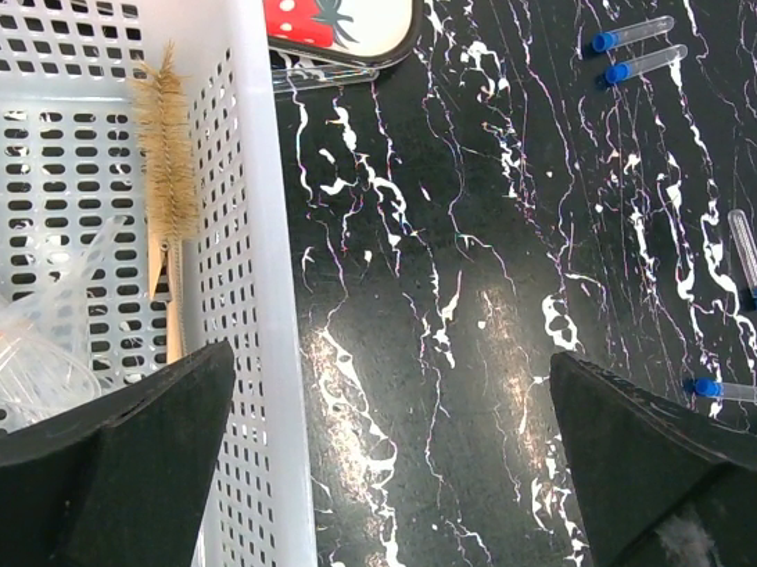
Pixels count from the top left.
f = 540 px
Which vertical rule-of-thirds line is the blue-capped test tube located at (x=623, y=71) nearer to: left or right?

Right

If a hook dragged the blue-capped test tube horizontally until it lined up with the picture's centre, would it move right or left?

Left

